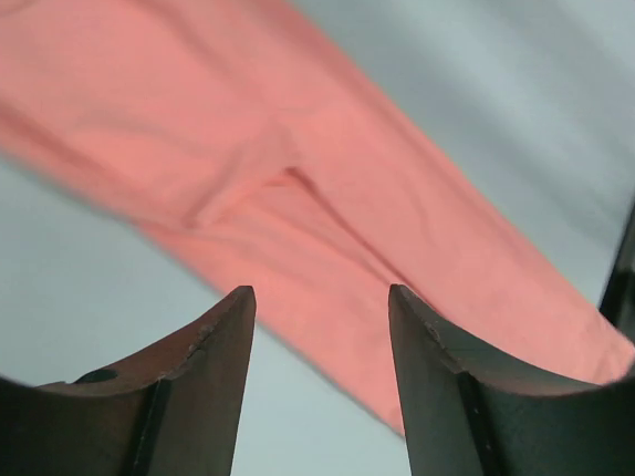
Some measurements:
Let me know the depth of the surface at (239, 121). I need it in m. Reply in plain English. I'd say 0.321 m.
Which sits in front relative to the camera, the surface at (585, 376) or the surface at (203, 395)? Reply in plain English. The surface at (203, 395) sits closer.
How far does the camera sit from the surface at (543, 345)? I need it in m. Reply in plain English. The surface at (543, 345) sits about 0.418 m away.
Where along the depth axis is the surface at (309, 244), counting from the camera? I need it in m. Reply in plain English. Roughly 0.331 m.
